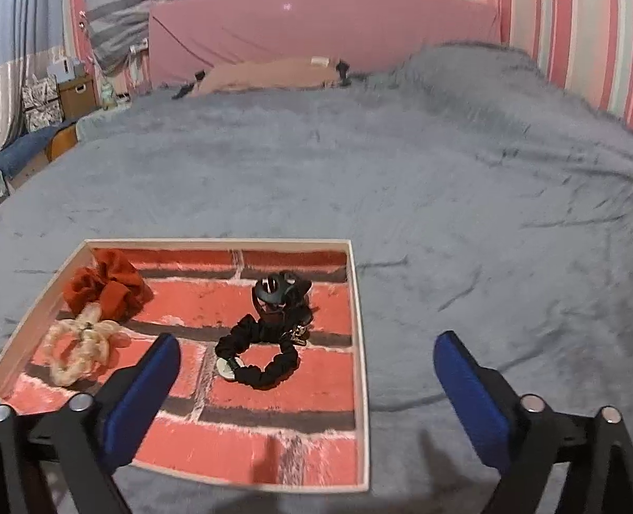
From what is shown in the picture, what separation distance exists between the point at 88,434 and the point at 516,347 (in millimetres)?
310

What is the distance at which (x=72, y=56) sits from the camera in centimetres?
135.1

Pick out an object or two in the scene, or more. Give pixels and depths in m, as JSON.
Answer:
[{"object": "rust-red scrunchie", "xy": [107, 285], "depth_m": 0.266}, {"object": "black scrunchie", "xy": [262, 353], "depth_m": 0.260}, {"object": "cream scrunchie", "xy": [80, 345], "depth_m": 0.231}, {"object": "shallow tray", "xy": [359, 385], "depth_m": 0.212}]

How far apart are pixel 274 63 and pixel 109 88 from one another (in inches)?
44.07

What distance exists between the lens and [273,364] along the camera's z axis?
234 mm

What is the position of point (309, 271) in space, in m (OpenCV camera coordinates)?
(-0.007, 0.016, 0.342)

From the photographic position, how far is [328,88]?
1.199 m

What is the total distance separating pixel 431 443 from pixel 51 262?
1.646ft

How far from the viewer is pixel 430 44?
134.2 cm

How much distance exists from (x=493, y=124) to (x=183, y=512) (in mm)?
876

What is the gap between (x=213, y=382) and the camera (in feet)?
0.775

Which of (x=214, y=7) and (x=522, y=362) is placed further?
(x=214, y=7)

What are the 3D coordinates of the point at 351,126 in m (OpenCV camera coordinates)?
(0.089, -0.322, 0.758)

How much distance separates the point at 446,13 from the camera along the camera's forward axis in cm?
126.8

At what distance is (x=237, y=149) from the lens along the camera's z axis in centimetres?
64.2

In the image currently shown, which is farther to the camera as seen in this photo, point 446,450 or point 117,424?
point 446,450

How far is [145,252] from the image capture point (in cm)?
34.3

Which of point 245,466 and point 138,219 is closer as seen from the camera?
point 245,466
